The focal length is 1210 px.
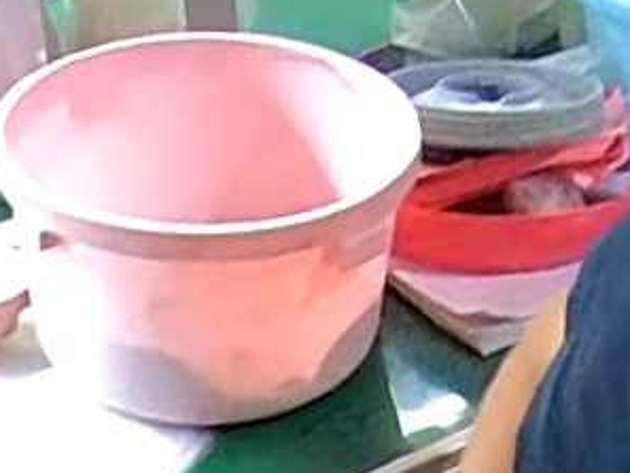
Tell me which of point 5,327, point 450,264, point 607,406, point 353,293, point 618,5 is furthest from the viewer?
point 618,5

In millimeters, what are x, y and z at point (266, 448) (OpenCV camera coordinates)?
(-25, 108, 622)

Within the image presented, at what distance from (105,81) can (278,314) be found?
191mm

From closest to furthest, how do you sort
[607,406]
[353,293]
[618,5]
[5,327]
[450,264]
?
1. [607,406]
2. [353,293]
3. [5,327]
4. [450,264]
5. [618,5]

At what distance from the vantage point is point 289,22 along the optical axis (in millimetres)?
1291

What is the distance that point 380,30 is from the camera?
55.90 inches

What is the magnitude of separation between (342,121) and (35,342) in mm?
223

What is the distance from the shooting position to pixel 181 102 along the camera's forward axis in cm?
69.9

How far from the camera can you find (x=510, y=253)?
2.382ft

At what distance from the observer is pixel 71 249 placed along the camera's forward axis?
1.865 ft

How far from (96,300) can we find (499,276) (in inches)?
10.03

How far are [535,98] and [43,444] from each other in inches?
14.24

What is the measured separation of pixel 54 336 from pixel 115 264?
0.140 metres

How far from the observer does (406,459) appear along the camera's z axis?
0.603 meters

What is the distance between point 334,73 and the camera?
69.8 cm

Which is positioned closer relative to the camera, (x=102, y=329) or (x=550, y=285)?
(x=102, y=329)

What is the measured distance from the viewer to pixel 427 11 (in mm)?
1083

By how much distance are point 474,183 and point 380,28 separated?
2.341 ft

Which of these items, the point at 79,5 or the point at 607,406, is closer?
the point at 607,406

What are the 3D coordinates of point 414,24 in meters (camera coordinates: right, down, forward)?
(0.088, -0.188, 1.083)

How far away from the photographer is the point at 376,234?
1.915ft

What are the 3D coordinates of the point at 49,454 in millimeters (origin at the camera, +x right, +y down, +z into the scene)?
(-158, 130, 715)
